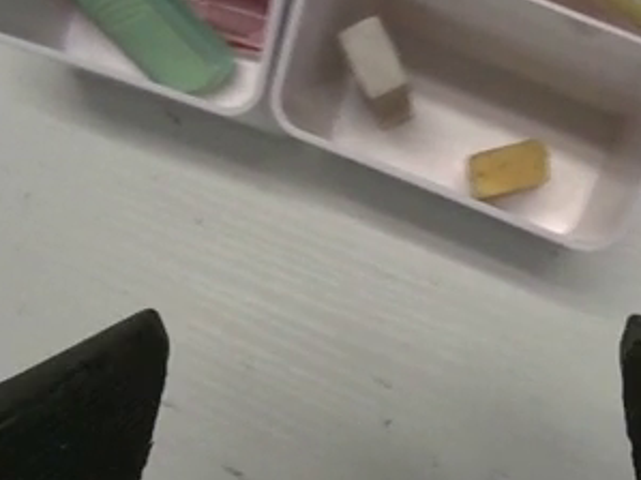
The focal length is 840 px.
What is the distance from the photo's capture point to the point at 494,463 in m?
0.276

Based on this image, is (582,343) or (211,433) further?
(211,433)

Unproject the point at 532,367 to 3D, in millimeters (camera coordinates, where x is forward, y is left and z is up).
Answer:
(273, -71, -42)

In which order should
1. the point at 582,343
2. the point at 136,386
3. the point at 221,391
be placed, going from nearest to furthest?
the point at 136,386
the point at 582,343
the point at 221,391

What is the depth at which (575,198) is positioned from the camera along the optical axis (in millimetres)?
266

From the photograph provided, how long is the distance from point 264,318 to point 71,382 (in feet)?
0.573

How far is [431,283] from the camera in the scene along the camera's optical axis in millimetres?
279

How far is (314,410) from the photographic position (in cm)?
28.6

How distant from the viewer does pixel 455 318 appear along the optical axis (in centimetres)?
27.8

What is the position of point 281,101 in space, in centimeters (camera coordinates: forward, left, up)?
(21.5, 0.9, 3.5)

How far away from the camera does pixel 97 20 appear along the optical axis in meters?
0.259

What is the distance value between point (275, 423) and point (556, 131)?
13.5 cm

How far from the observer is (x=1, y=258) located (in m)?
0.306

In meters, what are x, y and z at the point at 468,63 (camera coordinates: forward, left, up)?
(0.271, -0.048, 0.058)

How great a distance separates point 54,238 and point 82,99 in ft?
0.160

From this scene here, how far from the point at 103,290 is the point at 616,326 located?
0.174 m

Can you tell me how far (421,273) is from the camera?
279mm

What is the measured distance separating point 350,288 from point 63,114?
0.380 ft

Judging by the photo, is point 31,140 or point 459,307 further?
point 31,140

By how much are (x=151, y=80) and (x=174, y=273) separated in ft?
0.214

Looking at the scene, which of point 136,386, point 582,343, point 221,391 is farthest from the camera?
point 221,391

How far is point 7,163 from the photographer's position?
305 millimetres
